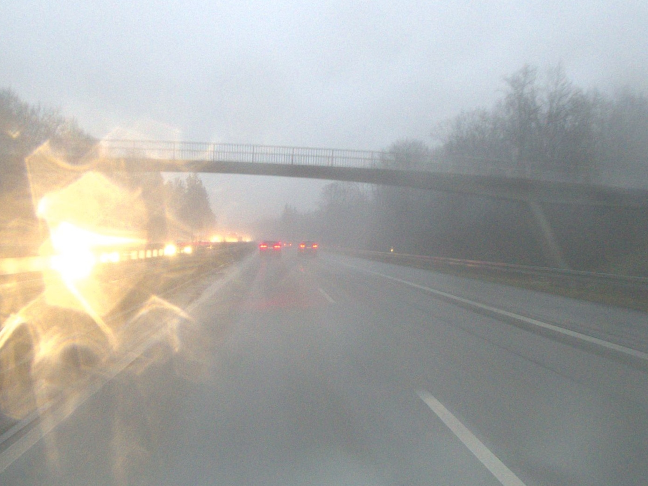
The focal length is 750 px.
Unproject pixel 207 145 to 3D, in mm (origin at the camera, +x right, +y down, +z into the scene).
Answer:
(-6471, -5204, 41716)

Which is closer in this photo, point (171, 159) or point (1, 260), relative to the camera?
point (1, 260)

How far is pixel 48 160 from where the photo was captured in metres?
41.4

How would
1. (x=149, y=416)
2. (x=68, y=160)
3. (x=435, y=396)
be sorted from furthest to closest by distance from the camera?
(x=68, y=160)
(x=435, y=396)
(x=149, y=416)

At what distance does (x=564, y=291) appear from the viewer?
25.5m

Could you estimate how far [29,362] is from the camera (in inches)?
340

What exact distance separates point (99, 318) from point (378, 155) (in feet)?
102

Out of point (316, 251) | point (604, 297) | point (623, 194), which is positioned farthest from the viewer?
point (316, 251)

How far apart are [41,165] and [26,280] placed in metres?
32.1

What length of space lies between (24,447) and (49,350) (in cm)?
431

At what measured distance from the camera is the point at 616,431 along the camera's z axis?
21.4 feet

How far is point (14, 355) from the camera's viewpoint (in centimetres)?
866

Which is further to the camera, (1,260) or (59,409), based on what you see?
(1,260)

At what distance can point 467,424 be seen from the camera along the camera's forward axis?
6595 millimetres

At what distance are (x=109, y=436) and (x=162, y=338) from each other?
20.9 feet

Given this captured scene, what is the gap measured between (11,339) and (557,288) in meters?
20.9

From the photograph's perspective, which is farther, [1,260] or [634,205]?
[634,205]

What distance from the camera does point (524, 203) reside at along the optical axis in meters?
45.0

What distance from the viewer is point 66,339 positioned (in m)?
10.6

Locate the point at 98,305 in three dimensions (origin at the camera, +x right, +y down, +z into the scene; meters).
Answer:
(-4.25, 1.12, 14.07)

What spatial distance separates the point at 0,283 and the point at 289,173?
3234 centimetres

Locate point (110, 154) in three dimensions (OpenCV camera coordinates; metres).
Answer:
(-11.96, -4.71, 41.70)

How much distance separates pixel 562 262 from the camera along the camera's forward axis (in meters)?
44.4
